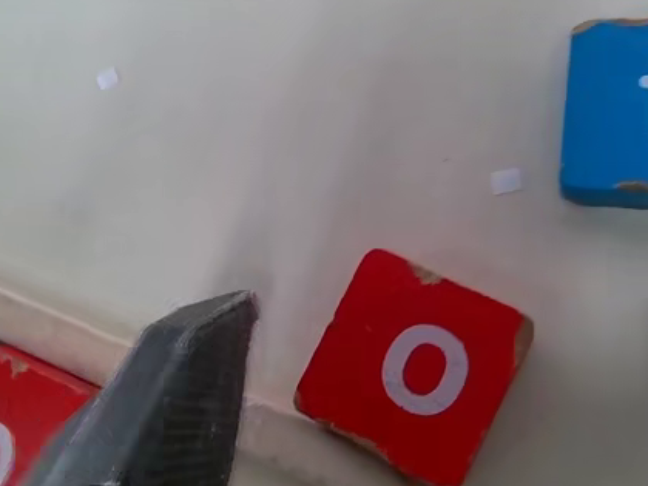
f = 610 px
The camera sees pixel (357, 426) at a depth of 9.4 cm.
Judging by eye, pixel (520, 118) is 11.3 cm from the camera.
Along the camera's viewing axis, pixel (198, 363) is 7.5 cm out.
Pixel (483, 315) lies at a distance from pixel (520, 118) of about 4.1 cm.
From the camera's viewpoint, the closer of pixel (567, 11) and pixel (483, 315) is pixel (483, 315).
The camera is separated from pixel (616, 90) by 9.9 cm.
The image puts pixel (309, 425) at a depth of 10.1 cm.
